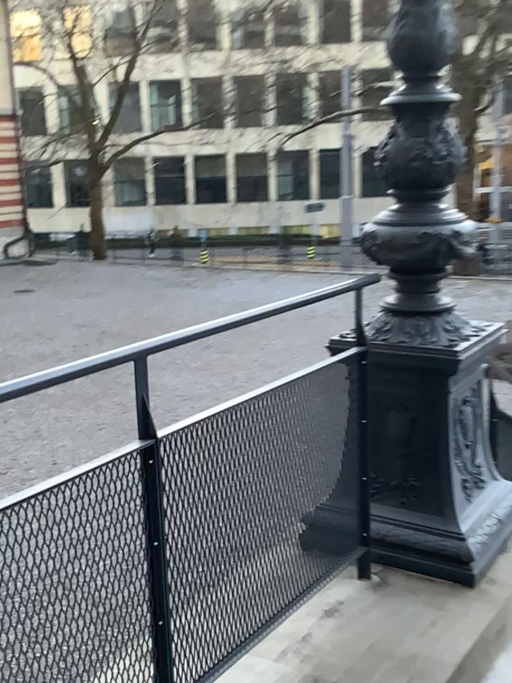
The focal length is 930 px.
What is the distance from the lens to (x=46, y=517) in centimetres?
179

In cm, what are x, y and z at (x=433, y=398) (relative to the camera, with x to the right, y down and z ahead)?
(59, 19, 313)

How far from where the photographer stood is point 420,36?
299 centimetres

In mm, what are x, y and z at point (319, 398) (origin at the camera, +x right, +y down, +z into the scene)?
(186, 167, 2752)

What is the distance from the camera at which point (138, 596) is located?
2073 mm

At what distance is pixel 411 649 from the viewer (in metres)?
2.66

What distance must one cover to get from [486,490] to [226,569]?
4.47 ft

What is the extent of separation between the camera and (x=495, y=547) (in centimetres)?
320

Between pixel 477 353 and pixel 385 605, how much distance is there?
1.00m

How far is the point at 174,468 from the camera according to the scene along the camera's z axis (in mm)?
2155

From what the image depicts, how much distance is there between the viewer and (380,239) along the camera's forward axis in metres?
3.06

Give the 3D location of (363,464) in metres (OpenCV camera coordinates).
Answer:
(0.35, 0.40, 3.04)

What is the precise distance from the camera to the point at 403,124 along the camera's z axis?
9.87 feet

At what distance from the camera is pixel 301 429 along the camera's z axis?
2.67 meters
